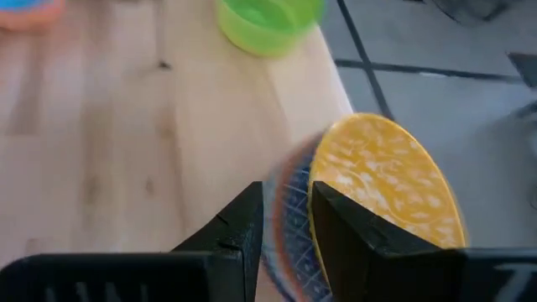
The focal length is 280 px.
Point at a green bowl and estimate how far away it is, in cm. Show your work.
Pixel: (280, 22)
Edges: (221, 28), (310, 28)
Apparent size = 310 - 221 = 89 px
Actual size ≈ 9.4 cm
Distance from the camera = focal length · actual size / apparent size = 280 · 9.4 / 89 = 29.6 cm
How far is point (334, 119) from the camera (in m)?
0.294
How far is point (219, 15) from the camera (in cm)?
28.6
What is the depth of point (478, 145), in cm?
186.9
